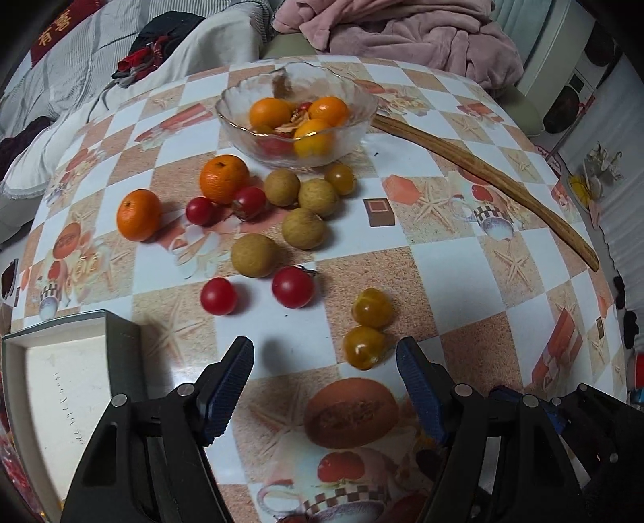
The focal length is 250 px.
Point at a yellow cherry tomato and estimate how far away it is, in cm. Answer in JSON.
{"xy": [365, 345], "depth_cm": 11.9}
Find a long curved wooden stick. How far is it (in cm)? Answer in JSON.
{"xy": [463, 158], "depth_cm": 19.7}
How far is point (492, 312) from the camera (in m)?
0.149
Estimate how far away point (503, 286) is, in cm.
15.7
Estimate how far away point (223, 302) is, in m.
0.126
